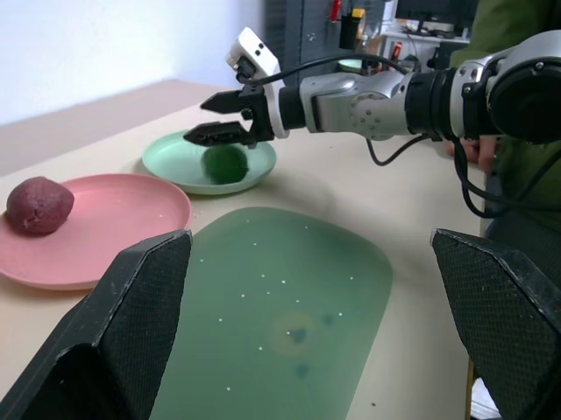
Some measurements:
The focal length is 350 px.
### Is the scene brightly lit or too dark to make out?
It is lit well enough to make out the objects clearly.

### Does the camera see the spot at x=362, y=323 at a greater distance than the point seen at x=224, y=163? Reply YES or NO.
NO

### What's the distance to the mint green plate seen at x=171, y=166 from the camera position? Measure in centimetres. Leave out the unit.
49.0

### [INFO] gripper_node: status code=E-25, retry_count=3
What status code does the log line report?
The log line reports status code E-25.

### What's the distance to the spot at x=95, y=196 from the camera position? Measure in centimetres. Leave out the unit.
41.5

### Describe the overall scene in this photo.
A pale tabletop holds a pink plate with a dark reddish round object on it, a light green plate, and a dark green mat with rounded corners. A white and black robot arm reaches in from the right, with its gripper by a dark green round object at the light green plate. Two dark gripper fingers frame the view at the bottom, and a person in green is partly visible on the right.

